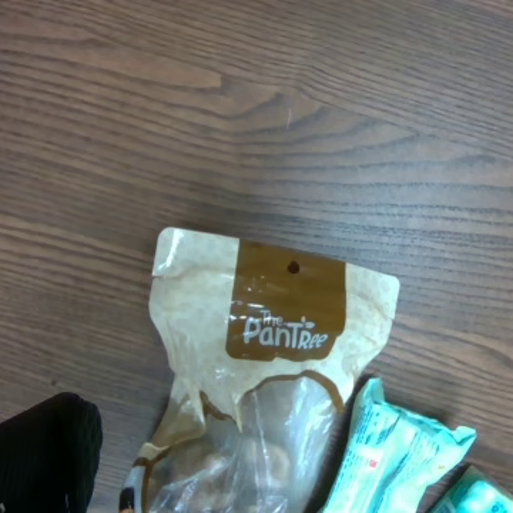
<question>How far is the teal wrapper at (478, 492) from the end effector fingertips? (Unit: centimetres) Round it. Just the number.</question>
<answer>25</answer>
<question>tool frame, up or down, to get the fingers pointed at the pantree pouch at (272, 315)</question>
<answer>down</answer>
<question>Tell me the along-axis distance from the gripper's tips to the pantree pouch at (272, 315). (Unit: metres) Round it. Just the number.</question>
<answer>0.14</answer>
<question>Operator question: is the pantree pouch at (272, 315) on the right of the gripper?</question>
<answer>no</answer>
